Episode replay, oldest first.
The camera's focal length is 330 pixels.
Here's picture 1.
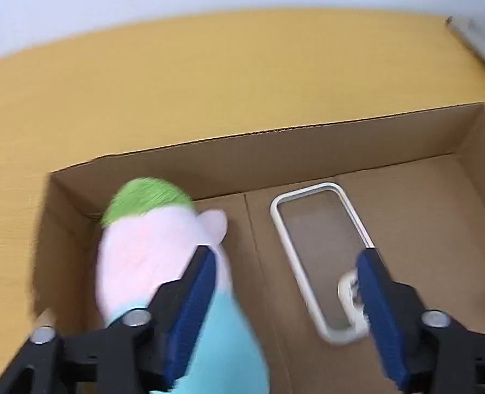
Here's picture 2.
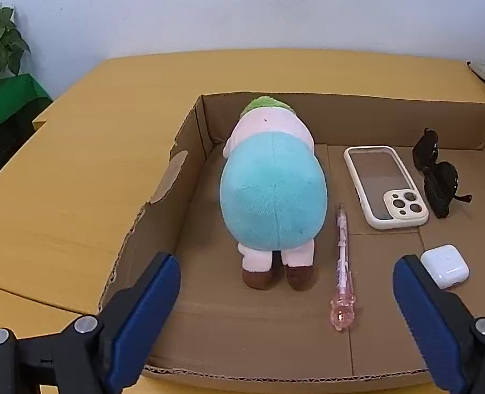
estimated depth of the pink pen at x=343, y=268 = 29 centimetres
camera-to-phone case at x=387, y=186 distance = 37 centimetres
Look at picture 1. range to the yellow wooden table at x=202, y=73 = 46 centimetres
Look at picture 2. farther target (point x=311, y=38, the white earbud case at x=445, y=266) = point x=311, y=38
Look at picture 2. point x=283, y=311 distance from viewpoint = 28 centimetres
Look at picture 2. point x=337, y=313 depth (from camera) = 26 centimetres
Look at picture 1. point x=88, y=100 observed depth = 45 centimetres
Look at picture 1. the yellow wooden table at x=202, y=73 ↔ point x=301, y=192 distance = 26 centimetres
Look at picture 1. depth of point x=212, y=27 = 55 centimetres
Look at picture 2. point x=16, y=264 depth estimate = 34 centimetres
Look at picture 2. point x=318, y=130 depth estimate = 44 centimetres
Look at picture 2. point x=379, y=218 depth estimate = 33 centimetres
